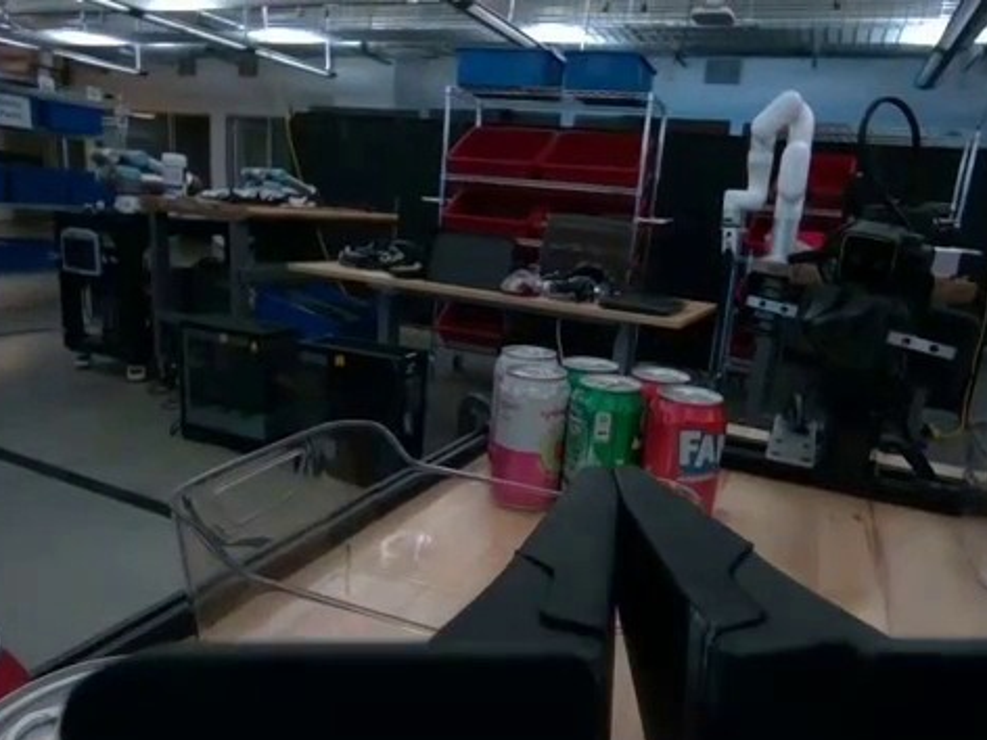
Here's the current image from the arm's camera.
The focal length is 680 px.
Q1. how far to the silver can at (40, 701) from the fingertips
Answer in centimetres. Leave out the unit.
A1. 16.4

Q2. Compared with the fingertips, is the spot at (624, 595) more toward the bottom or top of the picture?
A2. bottom

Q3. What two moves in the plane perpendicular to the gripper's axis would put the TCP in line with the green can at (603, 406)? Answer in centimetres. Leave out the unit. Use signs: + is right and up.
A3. [3.6, -15.0]

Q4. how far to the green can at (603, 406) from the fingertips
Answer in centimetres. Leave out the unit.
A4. 44.0

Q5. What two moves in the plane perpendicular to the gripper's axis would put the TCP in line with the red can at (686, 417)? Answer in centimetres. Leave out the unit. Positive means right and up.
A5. [10.0, -15.2]

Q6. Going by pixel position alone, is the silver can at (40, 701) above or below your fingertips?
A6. below

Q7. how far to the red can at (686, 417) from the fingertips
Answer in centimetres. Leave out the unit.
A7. 43.6

